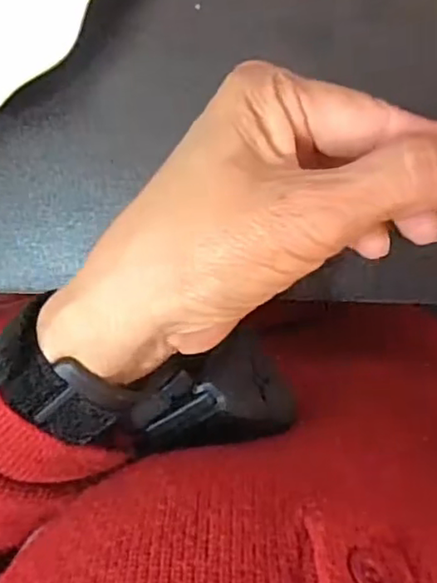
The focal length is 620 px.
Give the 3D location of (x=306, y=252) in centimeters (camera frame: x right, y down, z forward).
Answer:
(2.3, -1.1, 16.6)

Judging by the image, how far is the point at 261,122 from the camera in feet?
0.587

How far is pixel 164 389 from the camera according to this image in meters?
0.215

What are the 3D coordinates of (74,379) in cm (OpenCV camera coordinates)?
(-4.4, 2.7, 18.5)

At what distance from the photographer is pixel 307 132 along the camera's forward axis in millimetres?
185

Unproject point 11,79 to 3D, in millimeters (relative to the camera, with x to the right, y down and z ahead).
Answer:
(-93, -94, 271)

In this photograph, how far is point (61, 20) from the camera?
0.875ft

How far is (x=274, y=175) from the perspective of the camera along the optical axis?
169 millimetres

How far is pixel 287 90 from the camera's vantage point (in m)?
0.182

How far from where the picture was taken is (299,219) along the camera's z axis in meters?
0.162

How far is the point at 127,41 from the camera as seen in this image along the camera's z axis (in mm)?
287

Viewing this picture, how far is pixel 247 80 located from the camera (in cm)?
18.5
